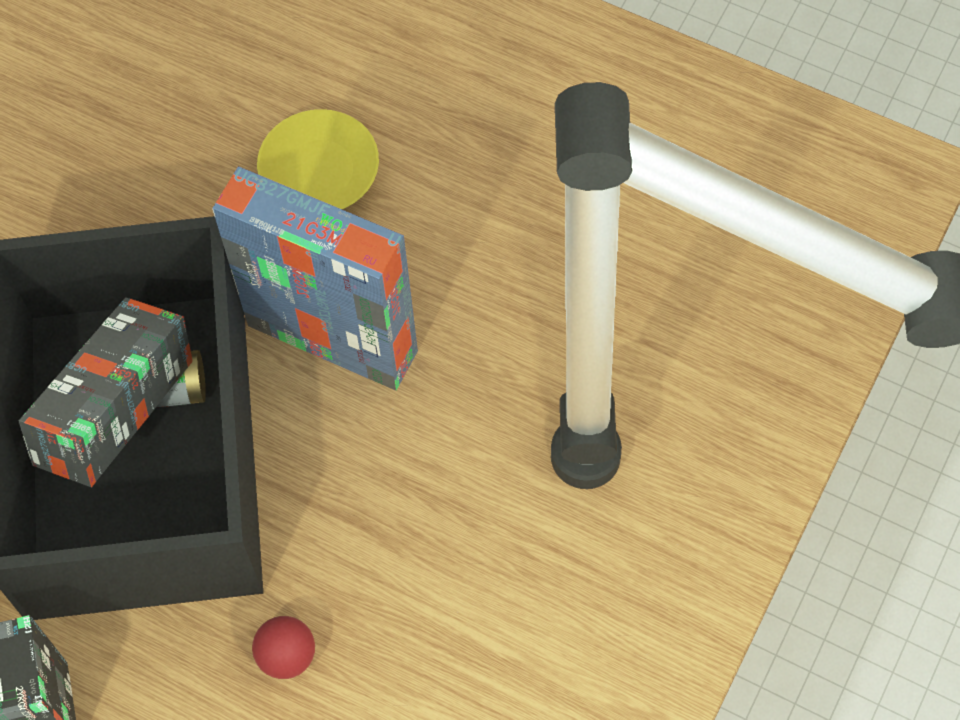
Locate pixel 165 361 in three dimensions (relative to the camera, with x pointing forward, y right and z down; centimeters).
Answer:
(207.0, -34.2, 0.2)

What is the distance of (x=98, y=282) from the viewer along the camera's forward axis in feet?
7.092

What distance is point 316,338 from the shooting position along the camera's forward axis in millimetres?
2147

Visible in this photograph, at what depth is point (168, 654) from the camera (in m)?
2.051

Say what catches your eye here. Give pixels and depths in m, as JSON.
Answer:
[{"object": "box", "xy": [106, 392], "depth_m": 2.000}]

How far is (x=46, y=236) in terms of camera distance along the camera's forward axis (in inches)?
81.76

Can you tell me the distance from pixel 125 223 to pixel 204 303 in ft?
0.491

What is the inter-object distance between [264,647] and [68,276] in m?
0.485

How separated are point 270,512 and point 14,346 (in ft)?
1.108

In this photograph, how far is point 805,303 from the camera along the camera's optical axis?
87.06 inches

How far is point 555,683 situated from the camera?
202.9cm

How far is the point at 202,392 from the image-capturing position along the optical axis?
7.038 feet

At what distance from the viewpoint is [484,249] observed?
2.251 meters

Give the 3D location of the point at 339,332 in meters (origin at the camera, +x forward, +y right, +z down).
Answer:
(2.099, -0.155, -0.030)

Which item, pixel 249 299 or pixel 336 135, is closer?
pixel 249 299

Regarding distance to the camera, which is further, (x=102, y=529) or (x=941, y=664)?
(x=941, y=664)

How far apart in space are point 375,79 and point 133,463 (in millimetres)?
572

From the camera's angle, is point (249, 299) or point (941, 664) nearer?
point (249, 299)
